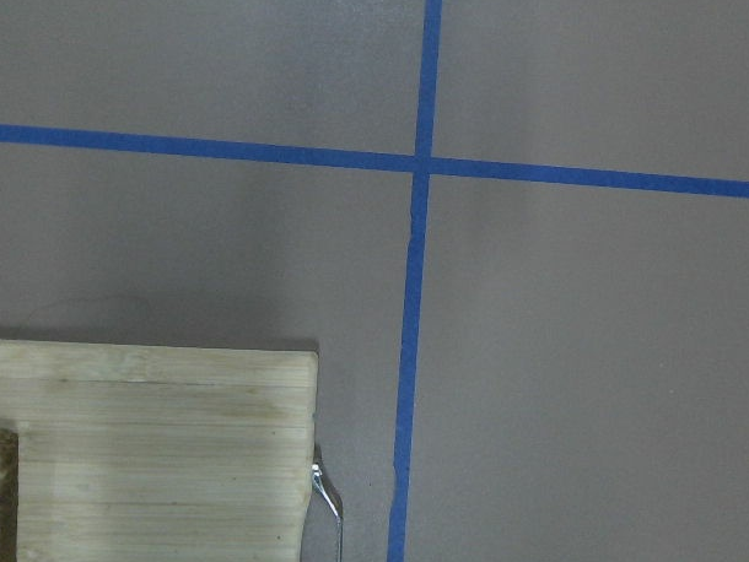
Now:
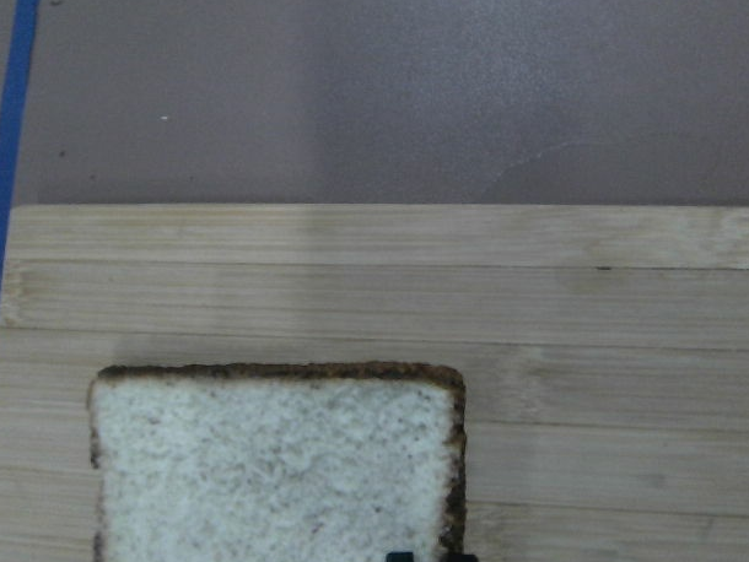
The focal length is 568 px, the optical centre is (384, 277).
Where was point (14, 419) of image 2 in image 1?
out of view
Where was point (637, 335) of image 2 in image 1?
[78, 415]
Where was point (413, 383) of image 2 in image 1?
out of view
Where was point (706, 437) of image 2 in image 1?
[109, 465]
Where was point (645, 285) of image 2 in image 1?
[84, 389]
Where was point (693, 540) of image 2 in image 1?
[100, 514]
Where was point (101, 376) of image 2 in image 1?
out of view
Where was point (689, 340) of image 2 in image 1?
[104, 418]
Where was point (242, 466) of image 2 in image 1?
out of view
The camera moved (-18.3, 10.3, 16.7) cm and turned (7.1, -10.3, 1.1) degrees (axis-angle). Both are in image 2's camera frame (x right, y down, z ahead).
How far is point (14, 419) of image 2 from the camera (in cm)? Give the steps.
Match in image 1: out of view, so can't triangulate
Depth by eye: about 18.4 cm
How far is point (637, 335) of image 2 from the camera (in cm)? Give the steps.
Match in image 1: (78, 415)
Lens distortion: small
With the camera's turn undone = (78, 415) rotated by (-7.1, 10.3, -1.1) degrees = (194, 483)
Disparity in x = 194 - 637 = -443 px
Pixels from centre = 194 - 384 = -190 px
Depth = (focal length * move right - pixels from centre * move ahead) / disparity = (568 * (-18.3) - (-190) * 16.7) / (-443) = (-10394.4 - (-3173)) / (-443) = -7221.4 / (-443) = 16.3 cm
